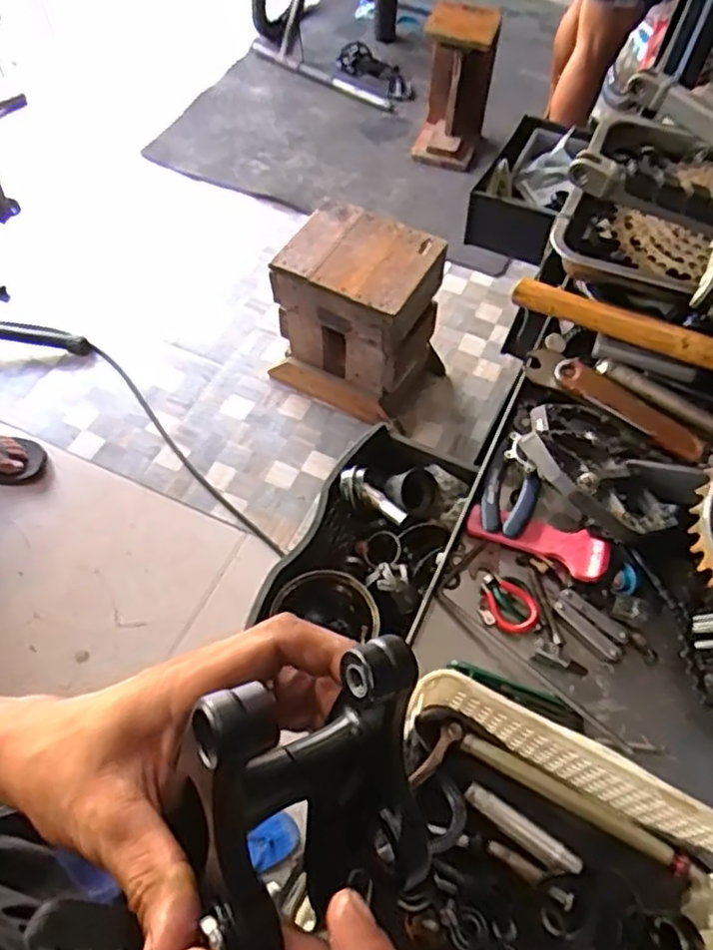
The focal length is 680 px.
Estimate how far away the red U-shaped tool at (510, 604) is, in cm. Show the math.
Opposite edges: (510, 577), (510, 635)
Real span across the view ≈ 4.9 cm
Span in the image = 635 − 577 = 58 px
Depth = focal length × real span / span in the image = 680 × 4.9 / 58 = 57.4 cm
